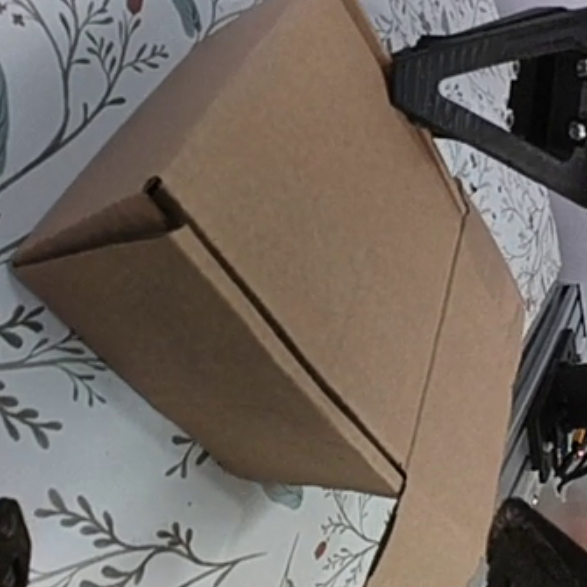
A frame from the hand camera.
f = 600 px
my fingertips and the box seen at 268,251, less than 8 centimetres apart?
yep
